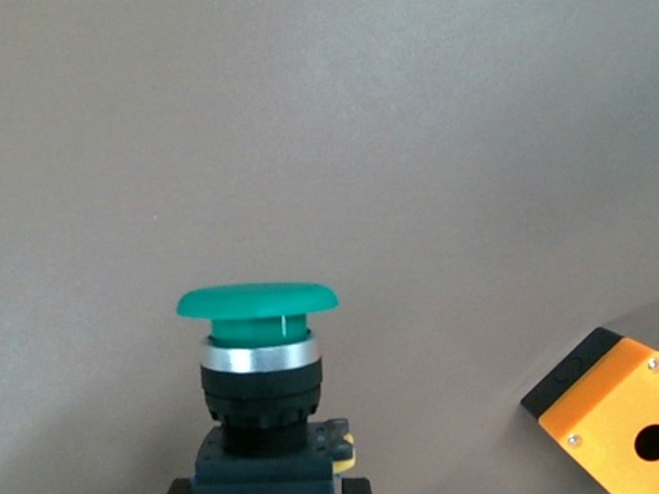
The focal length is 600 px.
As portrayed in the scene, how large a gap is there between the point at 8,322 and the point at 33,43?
16.9cm

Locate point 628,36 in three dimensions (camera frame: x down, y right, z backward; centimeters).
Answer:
(-12.2, 17.4, -36.0)

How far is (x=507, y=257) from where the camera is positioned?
0.37 meters

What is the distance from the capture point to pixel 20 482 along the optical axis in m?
0.37

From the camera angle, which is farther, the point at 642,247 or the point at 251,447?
the point at 642,247

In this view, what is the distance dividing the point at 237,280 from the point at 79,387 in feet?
0.41

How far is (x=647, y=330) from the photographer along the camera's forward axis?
14.81 inches

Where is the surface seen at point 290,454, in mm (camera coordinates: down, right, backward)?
(47, -9, -132)

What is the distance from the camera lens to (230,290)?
0.14m

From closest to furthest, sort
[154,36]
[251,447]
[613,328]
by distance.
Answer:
[251,447] < [154,36] < [613,328]

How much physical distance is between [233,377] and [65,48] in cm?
29.3

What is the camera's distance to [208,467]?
0.429 ft

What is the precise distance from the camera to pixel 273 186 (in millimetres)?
361

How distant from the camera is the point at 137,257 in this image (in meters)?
0.36

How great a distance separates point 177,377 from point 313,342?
0.26m

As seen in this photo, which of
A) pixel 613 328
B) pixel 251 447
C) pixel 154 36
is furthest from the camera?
pixel 613 328

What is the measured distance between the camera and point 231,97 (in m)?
0.36

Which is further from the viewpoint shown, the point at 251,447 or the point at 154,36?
the point at 154,36

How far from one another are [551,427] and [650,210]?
147 millimetres

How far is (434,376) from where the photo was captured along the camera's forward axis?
374mm

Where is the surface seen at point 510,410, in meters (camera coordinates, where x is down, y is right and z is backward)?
(0.105, 0.115, -0.378)

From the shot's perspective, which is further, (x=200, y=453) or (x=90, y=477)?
(x=90, y=477)

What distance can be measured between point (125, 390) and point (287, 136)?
0.618ft
